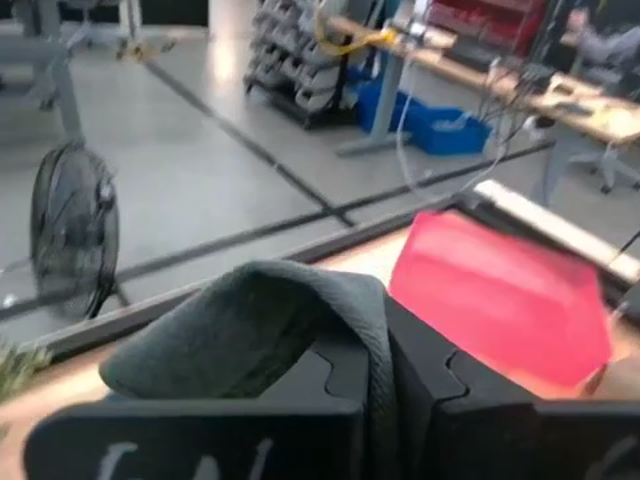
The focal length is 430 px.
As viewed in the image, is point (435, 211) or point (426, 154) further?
point (426, 154)

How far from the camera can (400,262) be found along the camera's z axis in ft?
1.860

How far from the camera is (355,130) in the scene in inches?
142.58

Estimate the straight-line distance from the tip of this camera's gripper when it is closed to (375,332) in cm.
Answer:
2.8

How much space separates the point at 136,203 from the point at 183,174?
399 millimetres

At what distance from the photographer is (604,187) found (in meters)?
3.454

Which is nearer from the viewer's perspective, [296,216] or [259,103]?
[296,216]

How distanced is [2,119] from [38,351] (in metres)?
2.846

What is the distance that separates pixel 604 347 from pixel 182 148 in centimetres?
269.2

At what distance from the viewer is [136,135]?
2.811 meters

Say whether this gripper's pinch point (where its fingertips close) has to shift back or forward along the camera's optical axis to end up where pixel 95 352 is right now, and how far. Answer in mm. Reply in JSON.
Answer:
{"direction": "forward", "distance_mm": 336}

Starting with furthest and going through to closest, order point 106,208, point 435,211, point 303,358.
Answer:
point 106,208 > point 435,211 > point 303,358

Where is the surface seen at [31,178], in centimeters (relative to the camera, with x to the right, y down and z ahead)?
(-138.5, -29.7, 210.0)

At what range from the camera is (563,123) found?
197.1 centimetres

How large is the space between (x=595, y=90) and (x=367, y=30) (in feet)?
4.809

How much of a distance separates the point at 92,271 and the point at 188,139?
5.789ft

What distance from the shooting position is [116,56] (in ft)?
11.773

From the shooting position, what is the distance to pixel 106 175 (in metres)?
1.322

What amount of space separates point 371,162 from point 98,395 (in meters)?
2.907

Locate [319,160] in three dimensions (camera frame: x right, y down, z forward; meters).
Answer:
(-0.002, -0.551, 3.022)

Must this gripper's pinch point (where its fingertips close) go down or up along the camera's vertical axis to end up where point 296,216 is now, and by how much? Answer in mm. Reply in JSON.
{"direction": "up", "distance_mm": 146}

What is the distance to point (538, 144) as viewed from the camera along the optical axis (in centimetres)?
401.3

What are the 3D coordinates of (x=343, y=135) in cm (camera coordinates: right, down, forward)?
(19.0, -84.1, 348.2)

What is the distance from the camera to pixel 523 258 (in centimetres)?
64.7

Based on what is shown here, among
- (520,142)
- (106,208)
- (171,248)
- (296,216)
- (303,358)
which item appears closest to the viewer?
(303,358)

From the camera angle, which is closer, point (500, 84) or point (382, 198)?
point (500, 84)

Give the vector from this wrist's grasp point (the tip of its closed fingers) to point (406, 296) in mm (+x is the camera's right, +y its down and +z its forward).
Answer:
(90, 48, 404)
